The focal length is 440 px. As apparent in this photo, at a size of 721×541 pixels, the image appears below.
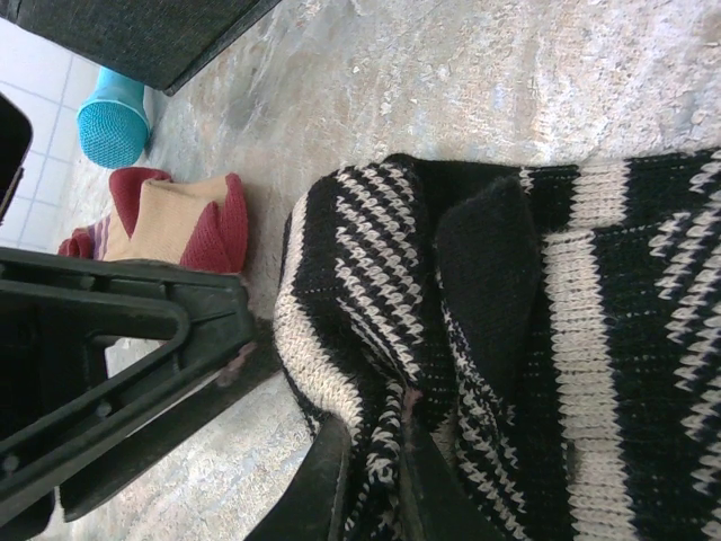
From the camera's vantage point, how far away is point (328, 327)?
9.9 cm

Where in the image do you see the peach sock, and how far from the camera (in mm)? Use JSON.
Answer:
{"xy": [169, 220], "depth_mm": 247}

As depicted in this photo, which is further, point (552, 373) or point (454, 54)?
point (454, 54)

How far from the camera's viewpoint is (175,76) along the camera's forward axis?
31.1 centimetres

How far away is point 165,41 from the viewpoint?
0.897 feet

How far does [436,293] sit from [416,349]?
13 mm

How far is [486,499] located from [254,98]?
0.211 meters

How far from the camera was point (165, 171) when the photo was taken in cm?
29.7

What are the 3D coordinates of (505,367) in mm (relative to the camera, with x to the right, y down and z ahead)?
(27, 19, 86)

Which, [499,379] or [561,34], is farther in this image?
[561,34]

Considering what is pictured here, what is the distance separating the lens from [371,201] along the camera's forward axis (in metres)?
0.104

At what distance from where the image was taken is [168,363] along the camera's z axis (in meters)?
0.087

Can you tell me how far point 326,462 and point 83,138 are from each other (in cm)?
34.3

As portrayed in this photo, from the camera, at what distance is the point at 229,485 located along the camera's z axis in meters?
0.169

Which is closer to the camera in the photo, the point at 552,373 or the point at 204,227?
the point at 552,373

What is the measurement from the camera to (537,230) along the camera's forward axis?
0.095 meters

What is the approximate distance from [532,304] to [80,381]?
129 mm

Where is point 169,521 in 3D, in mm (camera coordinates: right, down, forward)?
(-88, 113, 196)
